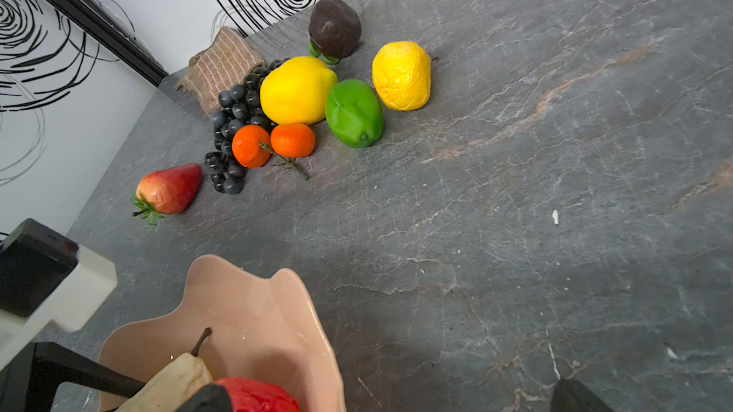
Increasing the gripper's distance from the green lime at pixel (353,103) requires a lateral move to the right.
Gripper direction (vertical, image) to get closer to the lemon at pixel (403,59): up.
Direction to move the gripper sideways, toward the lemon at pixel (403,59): right.
